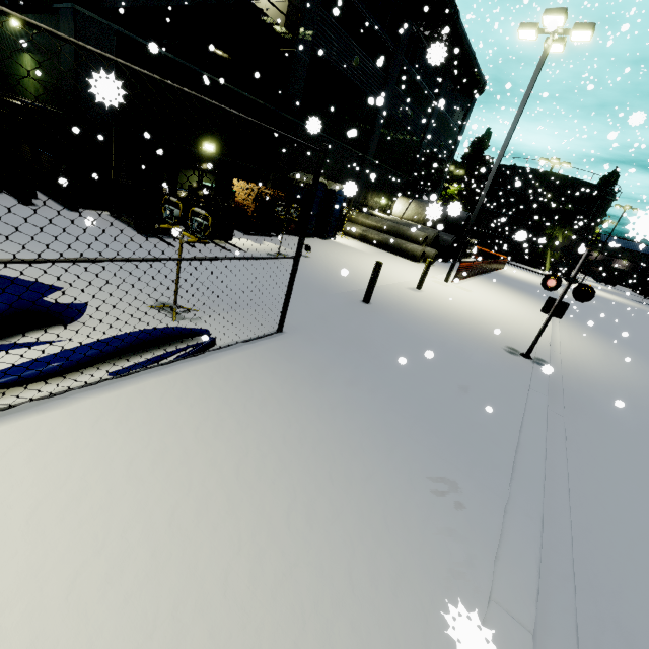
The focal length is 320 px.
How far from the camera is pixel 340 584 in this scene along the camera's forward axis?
237 cm

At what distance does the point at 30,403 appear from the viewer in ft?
10.00

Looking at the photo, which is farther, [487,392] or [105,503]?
[487,392]

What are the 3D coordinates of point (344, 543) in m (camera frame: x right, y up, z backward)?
(0.16, -1.79, -2.65)

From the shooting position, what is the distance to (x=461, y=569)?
2727mm

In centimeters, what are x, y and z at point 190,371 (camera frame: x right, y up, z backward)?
(-171, -60, -412)

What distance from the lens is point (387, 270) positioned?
15.1 meters

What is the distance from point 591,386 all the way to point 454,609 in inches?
392

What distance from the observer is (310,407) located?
4.13 meters

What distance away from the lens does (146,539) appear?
2.29m

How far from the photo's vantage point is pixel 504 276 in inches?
995

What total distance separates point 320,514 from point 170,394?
2088mm

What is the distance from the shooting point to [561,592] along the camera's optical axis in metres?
2.99

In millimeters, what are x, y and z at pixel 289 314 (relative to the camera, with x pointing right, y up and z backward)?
(-721, 199, -6691)

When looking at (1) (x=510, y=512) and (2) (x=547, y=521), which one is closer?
(1) (x=510, y=512)

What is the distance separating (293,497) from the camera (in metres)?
2.90

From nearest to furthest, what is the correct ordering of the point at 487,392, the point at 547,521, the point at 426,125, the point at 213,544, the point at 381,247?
the point at 213,544 → the point at 547,521 → the point at 487,392 → the point at 381,247 → the point at 426,125

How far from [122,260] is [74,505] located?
82.7 inches

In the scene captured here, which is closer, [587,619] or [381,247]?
[587,619]

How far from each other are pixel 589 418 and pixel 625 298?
52.0m

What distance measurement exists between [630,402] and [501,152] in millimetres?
10385

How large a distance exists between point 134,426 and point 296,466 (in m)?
1.62

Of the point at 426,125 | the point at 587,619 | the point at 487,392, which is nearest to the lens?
the point at 587,619
